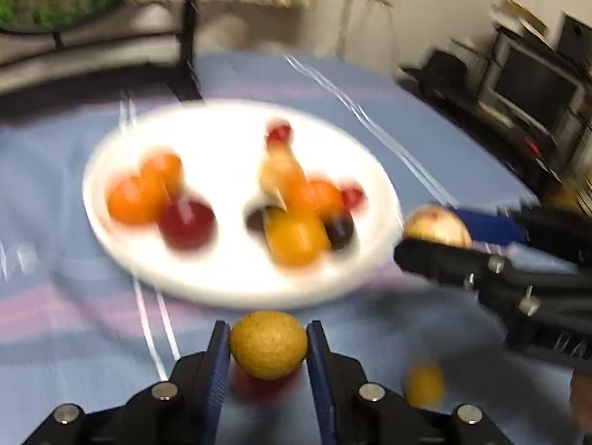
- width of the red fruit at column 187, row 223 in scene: 3.6 cm.
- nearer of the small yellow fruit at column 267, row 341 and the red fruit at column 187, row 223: The small yellow fruit.
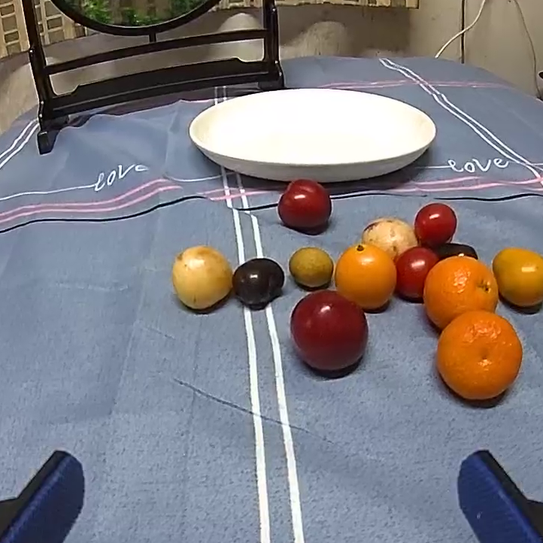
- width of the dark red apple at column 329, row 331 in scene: 3.8 cm.
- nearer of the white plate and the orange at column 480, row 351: The orange.
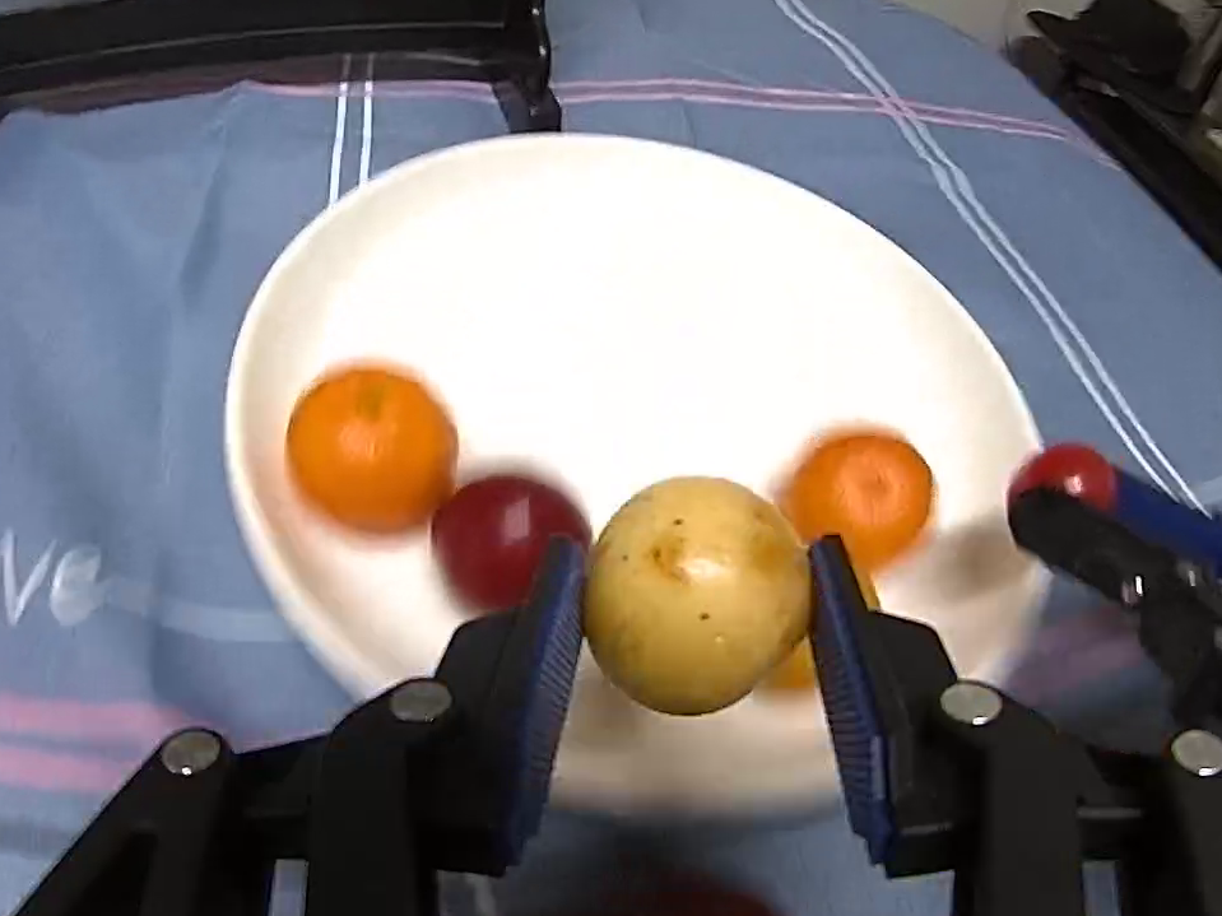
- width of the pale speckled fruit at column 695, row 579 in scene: 3.4 cm.
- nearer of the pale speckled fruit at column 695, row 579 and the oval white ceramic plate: The pale speckled fruit.
